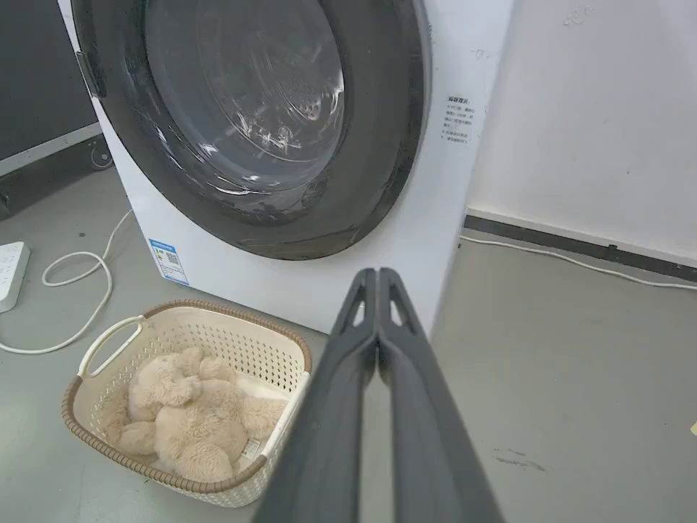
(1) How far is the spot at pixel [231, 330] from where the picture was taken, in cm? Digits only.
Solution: 61.0
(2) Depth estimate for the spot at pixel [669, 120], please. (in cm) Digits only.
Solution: 69.5
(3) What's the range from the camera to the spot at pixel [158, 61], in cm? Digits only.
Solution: 50.9
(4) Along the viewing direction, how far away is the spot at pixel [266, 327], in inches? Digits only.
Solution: 22.7
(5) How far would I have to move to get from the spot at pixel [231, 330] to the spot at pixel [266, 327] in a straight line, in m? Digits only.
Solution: 0.074
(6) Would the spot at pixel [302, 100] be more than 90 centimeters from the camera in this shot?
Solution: No
